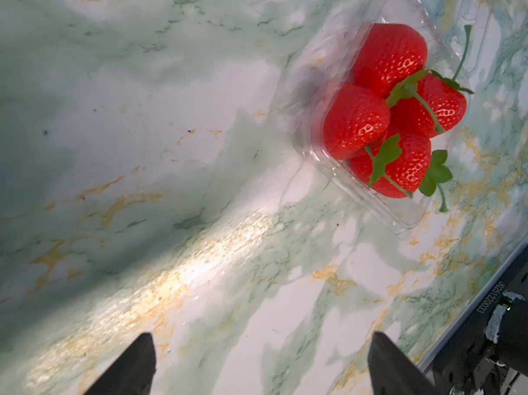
The strawberry @ (356, 121): how wide in centimetres?
Answer:
approx. 2.9cm
